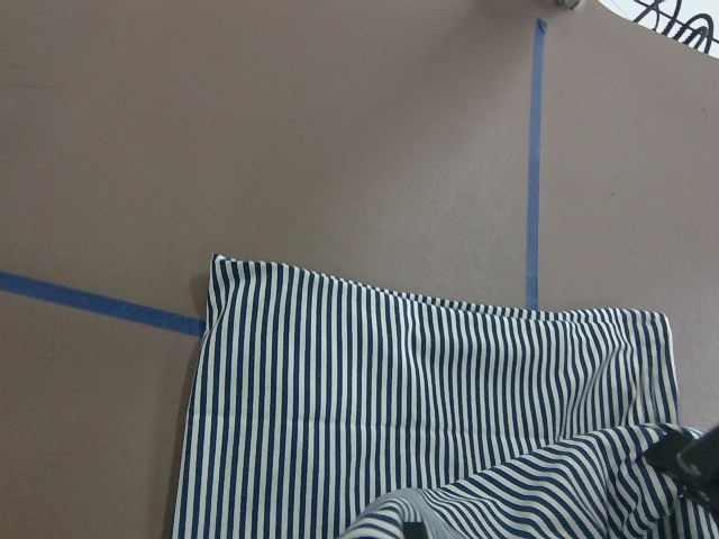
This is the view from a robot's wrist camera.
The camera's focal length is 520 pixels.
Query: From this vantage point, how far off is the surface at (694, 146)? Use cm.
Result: About 48.4cm from the camera.
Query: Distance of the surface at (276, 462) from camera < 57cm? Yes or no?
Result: yes
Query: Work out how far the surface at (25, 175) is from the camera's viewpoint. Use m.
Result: Close to 0.300m.
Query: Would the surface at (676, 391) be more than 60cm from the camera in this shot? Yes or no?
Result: no
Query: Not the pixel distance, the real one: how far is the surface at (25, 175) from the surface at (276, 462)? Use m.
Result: The distance is about 0.217m.
